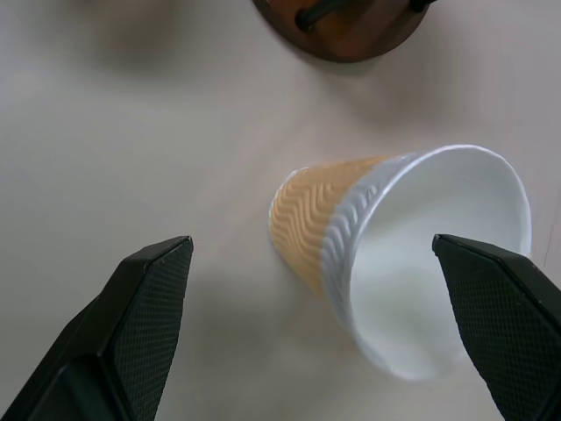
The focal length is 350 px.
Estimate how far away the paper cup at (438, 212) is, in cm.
10.1
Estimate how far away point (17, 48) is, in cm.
12.7
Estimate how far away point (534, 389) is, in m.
0.06
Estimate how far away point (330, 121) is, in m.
0.19
